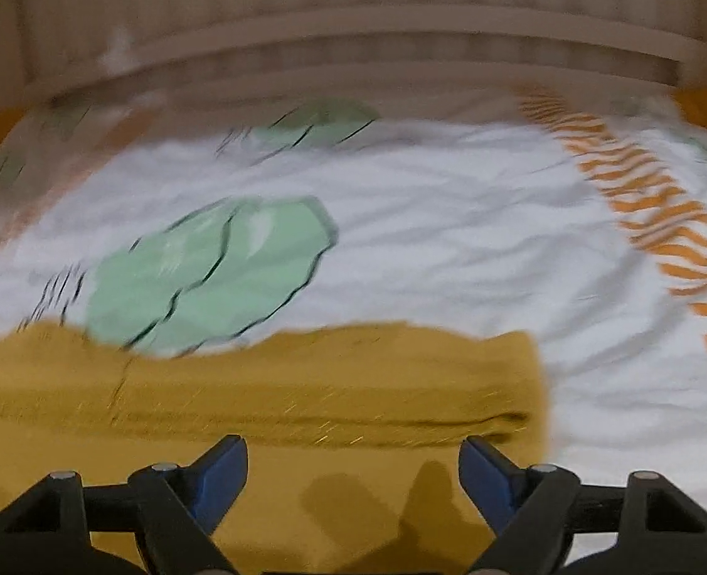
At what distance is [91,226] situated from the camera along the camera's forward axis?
1.648ft

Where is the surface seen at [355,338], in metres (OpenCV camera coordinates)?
(0.001, 0.028, 0.255)

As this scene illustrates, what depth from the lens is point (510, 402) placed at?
191 mm

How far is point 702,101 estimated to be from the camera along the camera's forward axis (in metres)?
0.782

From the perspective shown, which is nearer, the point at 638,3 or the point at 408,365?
the point at 408,365

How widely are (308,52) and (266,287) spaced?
898mm

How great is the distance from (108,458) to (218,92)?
105.2cm

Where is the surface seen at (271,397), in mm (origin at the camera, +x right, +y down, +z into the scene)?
(-40, 53, 222)

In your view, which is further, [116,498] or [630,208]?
[630,208]

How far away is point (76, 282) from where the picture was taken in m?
0.394

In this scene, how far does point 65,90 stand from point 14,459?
1.263 meters

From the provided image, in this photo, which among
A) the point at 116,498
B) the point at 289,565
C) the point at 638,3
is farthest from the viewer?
the point at 638,3

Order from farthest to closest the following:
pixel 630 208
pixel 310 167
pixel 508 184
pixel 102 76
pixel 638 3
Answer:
pixel 102 76 > pixel 638 3 > pixel 310 167 > pixel 508 184 > pixel 630 208

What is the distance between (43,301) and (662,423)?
487mm

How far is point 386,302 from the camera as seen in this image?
302 mm

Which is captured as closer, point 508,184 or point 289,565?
point 289,565

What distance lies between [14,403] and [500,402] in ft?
0.951

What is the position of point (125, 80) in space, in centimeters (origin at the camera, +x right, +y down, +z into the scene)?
(-60.8, -57.4, 107.2)

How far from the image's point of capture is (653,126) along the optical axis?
1.916 ft

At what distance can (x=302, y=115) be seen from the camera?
0.842m

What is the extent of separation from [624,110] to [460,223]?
61.8 cm

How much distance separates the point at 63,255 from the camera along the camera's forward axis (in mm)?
447

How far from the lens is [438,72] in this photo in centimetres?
98.9
